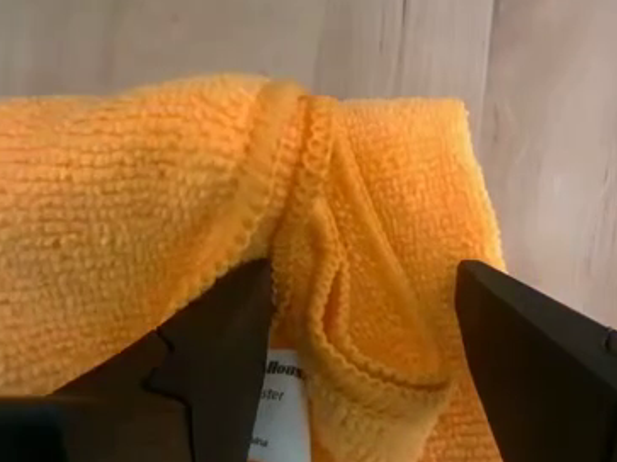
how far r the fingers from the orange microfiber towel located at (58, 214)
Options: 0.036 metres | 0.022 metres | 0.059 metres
0.059 metres
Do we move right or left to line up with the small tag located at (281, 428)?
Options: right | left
left
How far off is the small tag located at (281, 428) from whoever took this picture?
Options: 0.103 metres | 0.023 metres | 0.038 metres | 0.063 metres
0.103 metres
